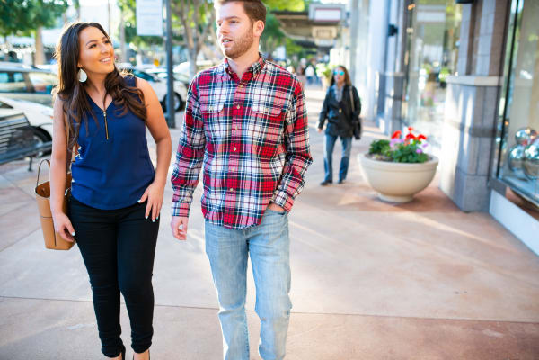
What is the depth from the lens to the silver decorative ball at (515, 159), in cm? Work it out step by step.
Edges: (517, 144), (513, 171)
True size parallel to the image plane ≈ 29.5 cm
Size in pixels = √((517 − 513)² + (171 − 144)²) = 27 px
Focal length ≈ 510 px
Depth = focal length × true size / size in pixels = 510 × 29.5 / 27 = 557.2 cm
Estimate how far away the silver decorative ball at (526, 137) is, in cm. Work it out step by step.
Edges: (514, 135), (538, 135)
True size parallel to the image plane ≈ 26.6 cm
Size in pixels = 538 − 514 = 24 px
Depth = focal length × true size / size in pixels = 510 × 26.6 / 24 = 565.2 cm
